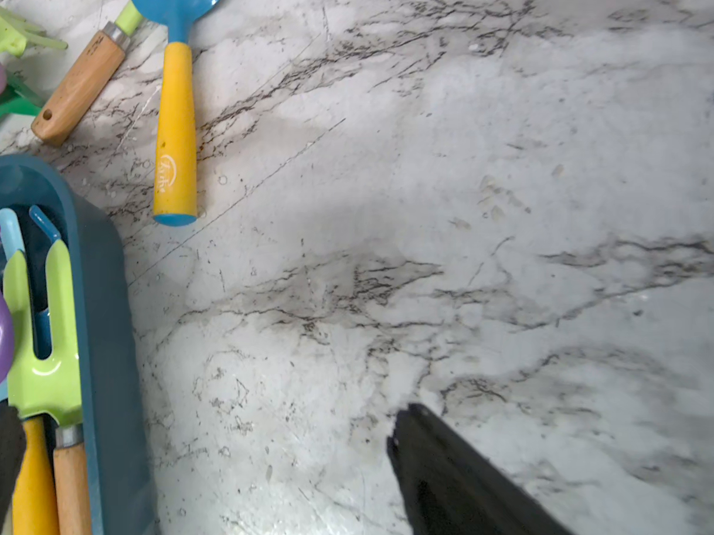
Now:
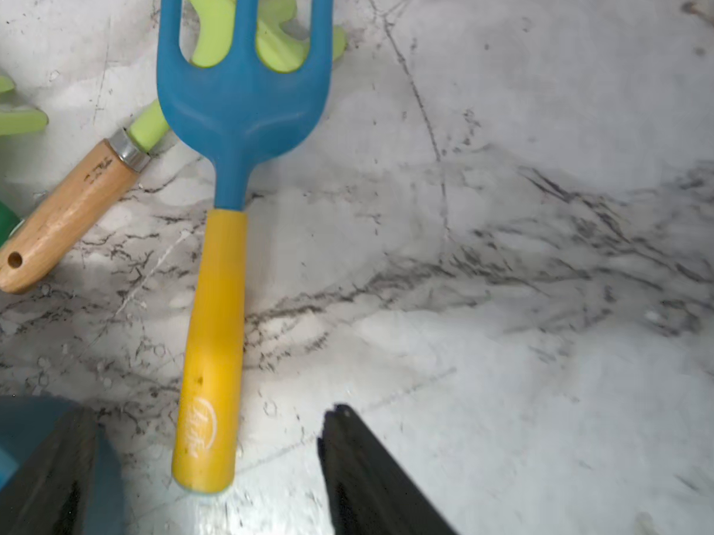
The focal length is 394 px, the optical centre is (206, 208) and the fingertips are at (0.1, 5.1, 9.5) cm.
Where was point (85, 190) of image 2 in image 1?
[89, 60]
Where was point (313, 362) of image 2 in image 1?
[249, 142]
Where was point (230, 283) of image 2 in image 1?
[182, 84]
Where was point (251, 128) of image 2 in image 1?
out of view
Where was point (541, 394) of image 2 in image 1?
[405, 117]
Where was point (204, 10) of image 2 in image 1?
out of view
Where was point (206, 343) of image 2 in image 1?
[167, 121]
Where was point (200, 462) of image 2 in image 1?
[167, 194]
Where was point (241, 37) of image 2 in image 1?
out of view
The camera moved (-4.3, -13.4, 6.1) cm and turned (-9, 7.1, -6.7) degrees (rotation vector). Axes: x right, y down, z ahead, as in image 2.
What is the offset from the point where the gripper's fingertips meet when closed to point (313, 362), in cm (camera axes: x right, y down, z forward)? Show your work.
Same point in image 1: (249, 142)
Lens distortion: small
Without the rotation = (249, 142) rotated by (9, -7.1, 6.7) degrees = (212, 80)
Disparity in y = 80 - 362 = -282 px
Pixels from centre = 80 - 208 = -128 px
Depth = (focal length * move down - pixels from centre * move ahead) / disparity = (394 * (-13.4) - (-128) * 6.1) / (-282) = (-5279.6 - (-780.8)) / (-282) = -4498.8 / (-282) = 16.0 cm
Right of the camera ≈ 4.4 cm
Down from the camera ≈ 5.8 cm
Offset = (right, down, depth) - fingertips = (4.4, 5.8, 16.0) - (0.1, 5.1, 9.5) = (4.3, 0.7, 6.5) cm
Would closing now pinch that exact spot? no
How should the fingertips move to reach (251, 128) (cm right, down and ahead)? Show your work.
Same point in image 1: out of view, so can't triangulate
Estimated depth ≈ 16.0 cm
Right of the camera ≈ 1.8 cm
Down from the camera ≈ -3.0 cm
Offset = (right, down, depth) - fingertips = (1.8, -3.0, 16.0) - (0.1, 5.1, 9.5) = (1.7, -8.1, 6.5) cm
Would closing now pinch that exact spot? no
